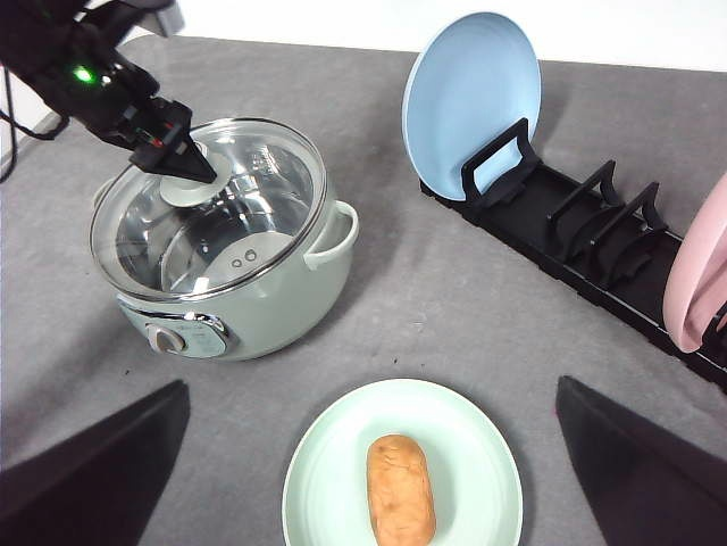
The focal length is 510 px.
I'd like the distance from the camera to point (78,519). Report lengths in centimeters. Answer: 7.4 centimeters
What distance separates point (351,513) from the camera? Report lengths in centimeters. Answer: 44.2 centimeters
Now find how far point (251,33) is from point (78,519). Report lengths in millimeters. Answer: 1002 millimeters
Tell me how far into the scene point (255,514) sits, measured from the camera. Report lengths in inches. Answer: 18.2 inches
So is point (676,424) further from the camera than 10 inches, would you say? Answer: yes
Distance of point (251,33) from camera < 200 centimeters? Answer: yes
